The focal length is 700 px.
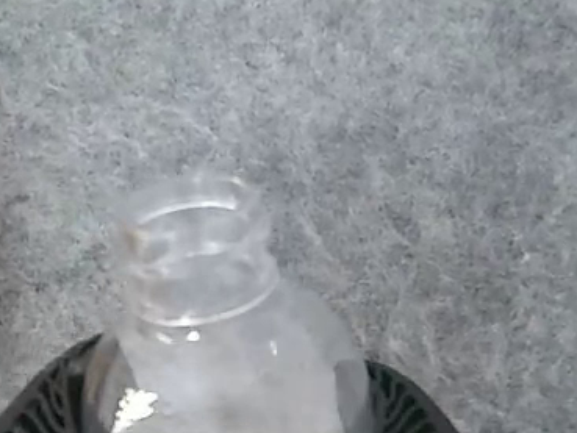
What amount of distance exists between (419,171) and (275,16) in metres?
0.066

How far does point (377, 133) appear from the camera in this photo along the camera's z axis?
0.205 metres

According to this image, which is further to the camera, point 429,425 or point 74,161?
point 74,161

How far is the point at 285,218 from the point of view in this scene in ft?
0.658

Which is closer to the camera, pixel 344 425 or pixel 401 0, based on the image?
pixel 344 425

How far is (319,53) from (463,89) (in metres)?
0.043

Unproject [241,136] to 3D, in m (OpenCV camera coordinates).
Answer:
(-0.014, -0.023, 0.209)

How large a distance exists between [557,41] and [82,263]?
150 millimetres

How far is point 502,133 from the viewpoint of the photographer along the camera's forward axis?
0.201 meters

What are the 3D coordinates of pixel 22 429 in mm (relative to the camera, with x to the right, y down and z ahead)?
(-39, 31, 102)

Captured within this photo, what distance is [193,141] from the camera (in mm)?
210

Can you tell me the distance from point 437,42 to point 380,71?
1.8 cm

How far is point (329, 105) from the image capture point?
209 mm

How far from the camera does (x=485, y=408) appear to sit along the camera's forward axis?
18.1cm

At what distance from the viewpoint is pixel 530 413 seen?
18.0 cm

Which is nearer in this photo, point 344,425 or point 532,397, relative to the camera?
point 344,425

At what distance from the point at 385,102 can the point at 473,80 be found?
1.00 inches

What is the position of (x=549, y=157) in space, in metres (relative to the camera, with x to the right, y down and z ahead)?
(0.072, -0.016, 0.198)

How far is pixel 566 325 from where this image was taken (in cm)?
18.5

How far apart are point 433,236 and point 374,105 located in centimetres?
4.2

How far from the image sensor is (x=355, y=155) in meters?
0.203
